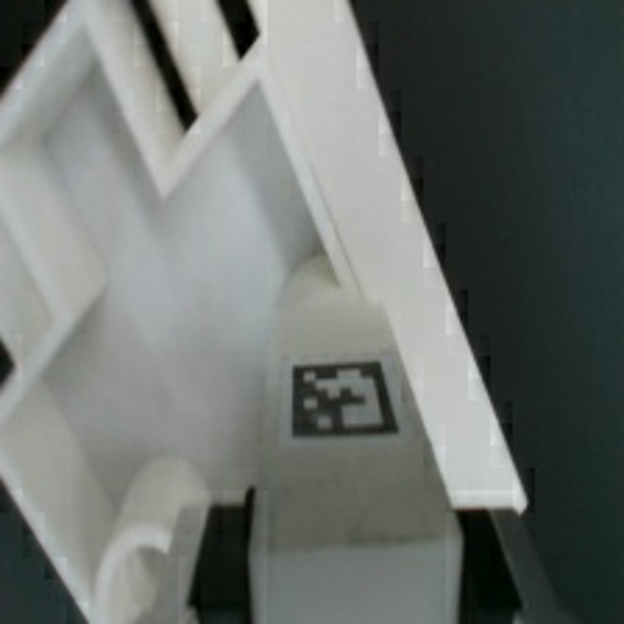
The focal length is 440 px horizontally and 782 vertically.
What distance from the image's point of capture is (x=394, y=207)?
0.12m

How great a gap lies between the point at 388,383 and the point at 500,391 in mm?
95

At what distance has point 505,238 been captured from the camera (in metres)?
0.15

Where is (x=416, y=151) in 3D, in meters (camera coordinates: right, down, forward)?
(0.034, -0.029, 0.148)

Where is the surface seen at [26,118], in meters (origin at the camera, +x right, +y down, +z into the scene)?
(-0.079, -0.029, 0.120)

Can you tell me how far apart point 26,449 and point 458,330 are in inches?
5.22

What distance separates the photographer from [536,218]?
0.15m

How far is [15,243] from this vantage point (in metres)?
0.13

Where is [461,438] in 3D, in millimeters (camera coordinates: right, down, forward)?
(44, 22, 133)

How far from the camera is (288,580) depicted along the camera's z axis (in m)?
0.06

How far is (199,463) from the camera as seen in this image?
15.9cm

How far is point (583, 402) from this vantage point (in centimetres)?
16.6

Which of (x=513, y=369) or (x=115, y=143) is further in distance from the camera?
(x=513, y=369)

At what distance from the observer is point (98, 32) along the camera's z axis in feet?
0.36

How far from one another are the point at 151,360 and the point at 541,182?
139 mm

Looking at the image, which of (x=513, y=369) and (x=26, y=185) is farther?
(x=513, y=369)

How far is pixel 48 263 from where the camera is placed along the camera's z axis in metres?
0.12

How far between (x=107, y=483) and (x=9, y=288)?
5.0 cm

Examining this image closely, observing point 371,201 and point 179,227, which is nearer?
point 371,201

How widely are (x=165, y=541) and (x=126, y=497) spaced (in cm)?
3.1
